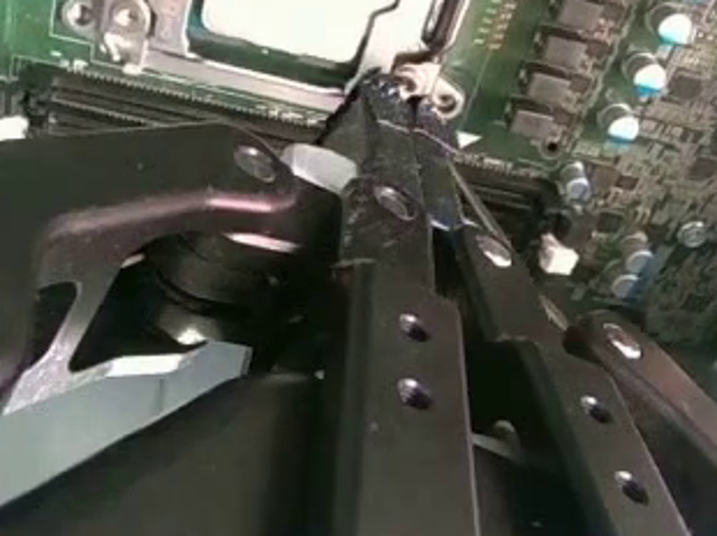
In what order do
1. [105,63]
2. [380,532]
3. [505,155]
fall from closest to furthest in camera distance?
[380,532] < [105,63] < [505,155]

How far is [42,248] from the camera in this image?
0.081 meters

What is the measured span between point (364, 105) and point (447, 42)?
0.248 ft

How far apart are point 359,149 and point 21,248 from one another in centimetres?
7.0

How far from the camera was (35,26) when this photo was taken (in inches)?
8.62

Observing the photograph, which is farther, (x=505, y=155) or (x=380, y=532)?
(x=505, y=155)

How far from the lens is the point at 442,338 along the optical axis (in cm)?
9.3

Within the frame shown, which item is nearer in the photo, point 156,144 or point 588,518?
point 588,518

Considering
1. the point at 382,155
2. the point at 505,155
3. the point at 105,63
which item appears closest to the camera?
the point at 382,155

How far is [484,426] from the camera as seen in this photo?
0.103 meters

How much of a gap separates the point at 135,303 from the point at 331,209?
0.092 feet

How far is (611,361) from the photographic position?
0.372ft

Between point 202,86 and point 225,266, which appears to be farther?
point 202,86

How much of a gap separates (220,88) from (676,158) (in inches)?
4.85

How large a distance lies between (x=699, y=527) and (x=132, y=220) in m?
0.069

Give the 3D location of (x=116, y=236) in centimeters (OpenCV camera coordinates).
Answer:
(-2.4, -0.3, 9.1)

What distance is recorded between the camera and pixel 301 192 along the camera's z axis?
0.378 ft

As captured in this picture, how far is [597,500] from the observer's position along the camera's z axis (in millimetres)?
81

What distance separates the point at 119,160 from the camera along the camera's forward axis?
0.096m

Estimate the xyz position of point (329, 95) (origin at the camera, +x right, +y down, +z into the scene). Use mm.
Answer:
(-7, -44, 231)

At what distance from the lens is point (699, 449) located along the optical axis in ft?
0.344

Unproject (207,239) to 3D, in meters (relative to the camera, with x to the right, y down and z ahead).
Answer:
(-0.017, -0.003, 0.104)

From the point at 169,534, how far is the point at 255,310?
0.047 meters
